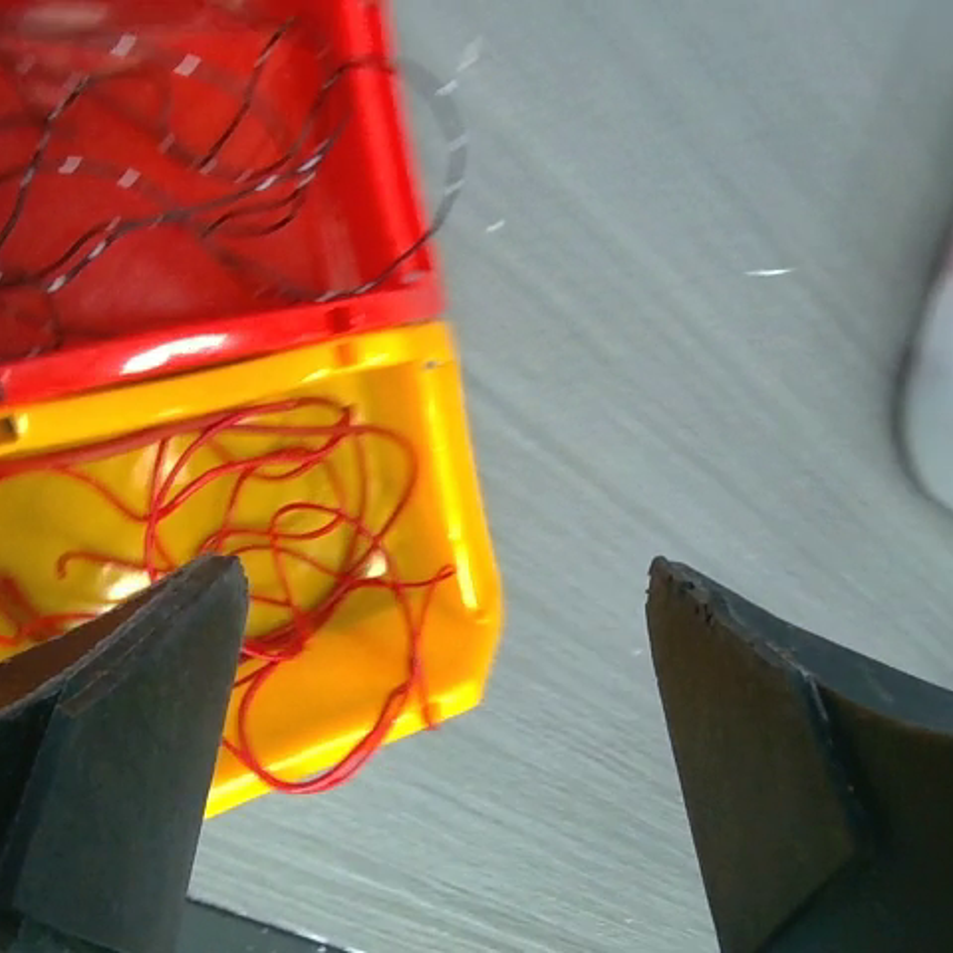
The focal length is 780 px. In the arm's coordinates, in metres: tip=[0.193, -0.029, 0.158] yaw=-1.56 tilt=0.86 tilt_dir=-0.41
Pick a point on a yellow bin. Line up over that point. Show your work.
Yellow bin: at (56, 537)
Going straight down, the gripper lands at: (269, 486)
Offset right in the image ~ -0.070 m
Offset up in the image ~ -0.013 m
Image right, in the arm's axes = (cos(yaw), sin(yaw)) = (cos(-1.56), sin(-1.56)) = (0.011, -1.000)
Image up, in the arm's axes = (-sin(yaw), cos(yaw)) = (1.000, 0.011)
Move = offset right * image right + offset up * image up = -0.070 * (0.011, -1.000) + (-0.013) * (1.000, 0.011) = (-0.014, 0.070) m
New position = tip + move = (0.193, -0.029) + (-0.014, 0.070) = (0.179, 0.041) m
Length of the move = sqrt((-0.014)**2 + 0.070**2) = 0.071 m
Lined up to begin with (within 0.02 m)? 0.071 >= 0.02, so no
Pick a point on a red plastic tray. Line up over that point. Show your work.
Red plastic tray: at (157, 312)
Going straight down, the gripper lands at: (269, 486)
Offset right in the image ~ -0.035 m
Offset up in the image ~ 0.060 m
Image right, in the arm's axes = (cos(yaw), sin(yaw)) = (cos(-1.56), sin(-1.56)) = (0.011, -1.000)
Image up, in the arm's axes = (-sin(yaw), cos(yaw)) = (1.000, 0.011)
Move = offset right * image right + offset up * image up = -0.035 * (0.011, -1.000) + 0.060 * (1.000, 0.011) = (0.060, 0.036) m
New position = tip + move = (0.193, -0.029) + (0.060, 0.036) = (0.253, 0.007) m
Length of the move = sqrt(0.060**2 + 0.036**2) = 0.070 m
Lined up to begin with (within 0.02 m)? 0.070 >= 0.02, so no
